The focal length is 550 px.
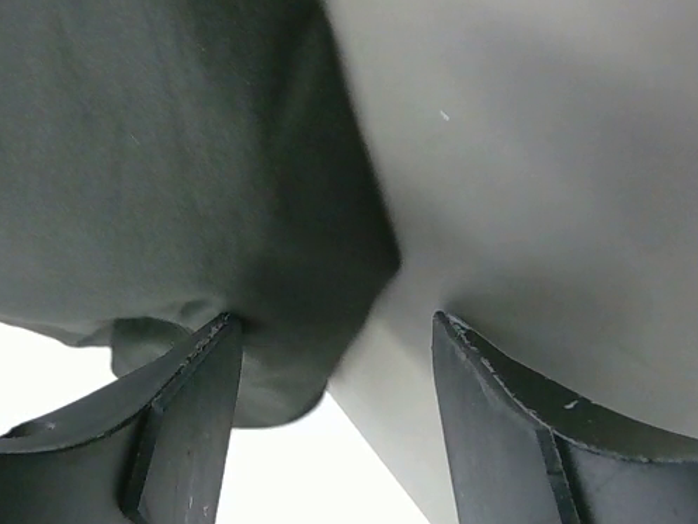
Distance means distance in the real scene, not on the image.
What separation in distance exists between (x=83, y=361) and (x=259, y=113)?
242mm

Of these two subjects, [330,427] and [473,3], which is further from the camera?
[330,427]

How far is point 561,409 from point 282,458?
0.238 metres

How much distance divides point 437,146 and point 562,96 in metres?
0.033

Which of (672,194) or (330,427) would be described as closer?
(672,194)

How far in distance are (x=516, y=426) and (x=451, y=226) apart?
5.6 cm

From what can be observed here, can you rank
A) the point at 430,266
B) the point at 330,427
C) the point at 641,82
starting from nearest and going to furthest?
the point at 641,82, the point at 430,266, the point at 330,427

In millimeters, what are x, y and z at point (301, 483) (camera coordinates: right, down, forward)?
(-25, 117, 290)

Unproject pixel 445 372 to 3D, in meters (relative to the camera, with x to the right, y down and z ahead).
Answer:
(0.023, 0.027, 0.133)

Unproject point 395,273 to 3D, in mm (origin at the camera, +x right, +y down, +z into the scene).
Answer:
(13, 3, 155)

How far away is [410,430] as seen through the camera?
19.4cm

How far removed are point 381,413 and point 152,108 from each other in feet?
0.455

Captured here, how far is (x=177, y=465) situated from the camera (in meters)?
0.092

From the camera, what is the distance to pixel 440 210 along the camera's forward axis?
12.7cm

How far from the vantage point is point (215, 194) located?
13.0cm

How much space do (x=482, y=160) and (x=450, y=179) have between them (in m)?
0.011

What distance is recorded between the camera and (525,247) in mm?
110

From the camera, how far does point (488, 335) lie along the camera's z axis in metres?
0.134

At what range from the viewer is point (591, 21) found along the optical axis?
0.263 feet

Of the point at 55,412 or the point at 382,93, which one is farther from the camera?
the point at 382,93

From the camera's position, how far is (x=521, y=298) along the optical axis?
118 mm

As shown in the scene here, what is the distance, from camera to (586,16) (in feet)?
0.264

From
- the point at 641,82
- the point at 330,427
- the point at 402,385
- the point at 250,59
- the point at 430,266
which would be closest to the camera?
the point at 641,82
